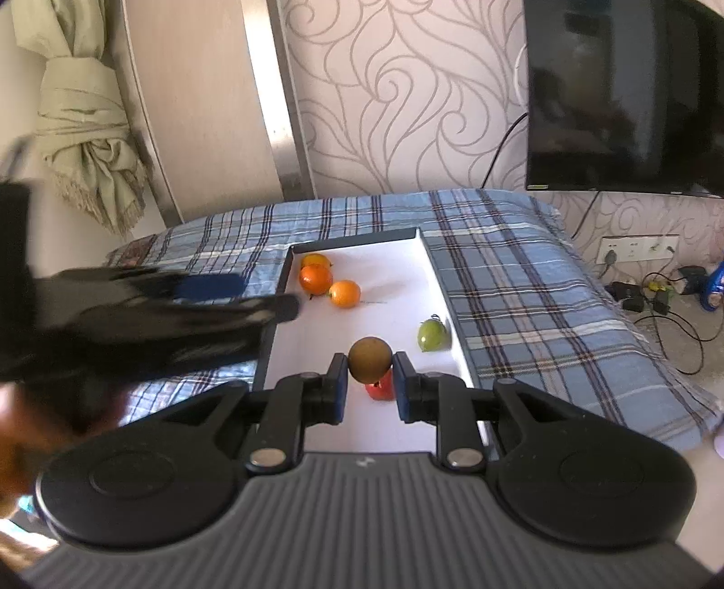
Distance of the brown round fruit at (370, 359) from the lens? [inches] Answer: 5 inches.
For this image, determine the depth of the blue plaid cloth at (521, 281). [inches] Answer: 15 inches.
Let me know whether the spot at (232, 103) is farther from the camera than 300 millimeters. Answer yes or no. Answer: Yes.
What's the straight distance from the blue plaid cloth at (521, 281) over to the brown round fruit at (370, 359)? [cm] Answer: 31 centimeters.
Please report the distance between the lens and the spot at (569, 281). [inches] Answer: 14 inches.
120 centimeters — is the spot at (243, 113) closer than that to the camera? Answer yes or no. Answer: Yes.
